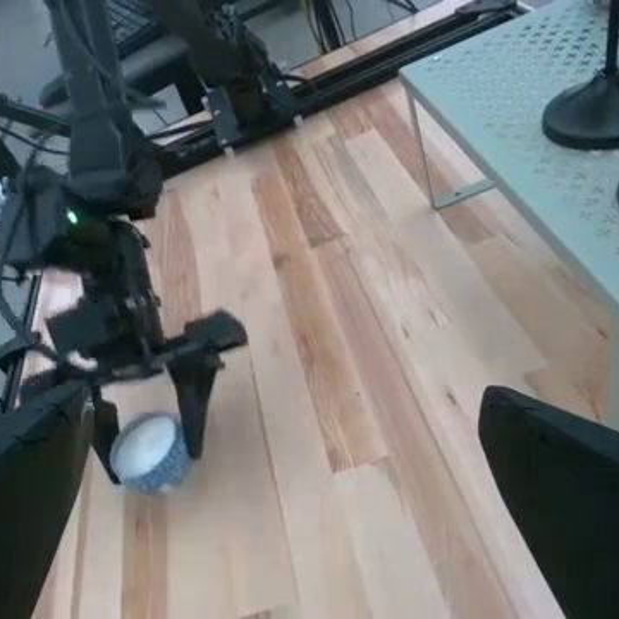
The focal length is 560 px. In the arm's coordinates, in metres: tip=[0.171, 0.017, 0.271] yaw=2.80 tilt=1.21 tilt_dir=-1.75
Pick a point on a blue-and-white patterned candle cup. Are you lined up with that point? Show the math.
Blue-and-white patterned candle cup: at (150, 458)
Where the gripper would land if it went straight down: below the picture
Offset right in the picture ≈ -0.172 m
Offset up in the picture ≈ 0.162 m
Picture right, in the arm's axes = (cos(yaw), sin(yaw)) = (cos(2.80), sin(2.80)) = (-0.942, 0.335)
Picture up, in the arm's axes = (-sin(yaw), cos(yaw)) = (-0.335, -0.942)
Move = offset right × picture right + offset up × picture up = -0.172 × (-0.942, 0.335) + 0.162 × (-0.335, -0.942) = (0.108, -0.210) m
Goal = tip + move = (0.171, 0.017) + (0.108, -0.210) = (0.279, -0.193) m
Distance to move = √(0.108² + (-0.210)²) = 0.236 m
Lined up (within 0.02 m)? 0.236 ≥ 0.02, so no
